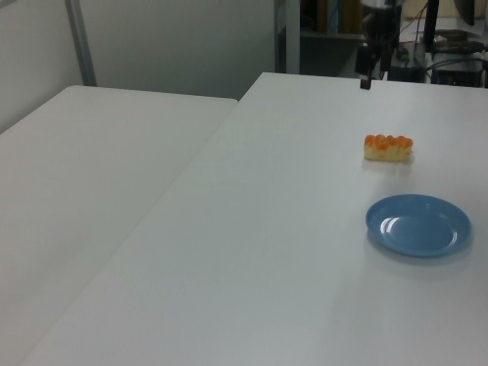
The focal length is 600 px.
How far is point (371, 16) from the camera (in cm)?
115.0
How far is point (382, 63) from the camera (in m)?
1.284
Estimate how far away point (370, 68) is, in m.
1.199
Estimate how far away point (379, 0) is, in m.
1.117
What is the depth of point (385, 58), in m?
1.273
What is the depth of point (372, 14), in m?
1.150
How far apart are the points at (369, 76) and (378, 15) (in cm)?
12.3
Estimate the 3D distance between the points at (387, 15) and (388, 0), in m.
0.031
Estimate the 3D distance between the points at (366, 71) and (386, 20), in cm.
10.1
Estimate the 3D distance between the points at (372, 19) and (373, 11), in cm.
1.4
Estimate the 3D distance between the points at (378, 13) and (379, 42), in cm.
6.5
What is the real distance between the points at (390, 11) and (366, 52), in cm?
8.4
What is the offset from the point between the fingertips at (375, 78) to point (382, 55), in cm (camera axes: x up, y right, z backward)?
5.2, 1.6, -0.6
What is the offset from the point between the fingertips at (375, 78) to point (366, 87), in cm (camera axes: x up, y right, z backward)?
-2.8, -2.8, 3.9
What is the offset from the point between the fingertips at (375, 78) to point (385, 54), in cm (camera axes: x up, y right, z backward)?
5.3, 2.1, -0.2
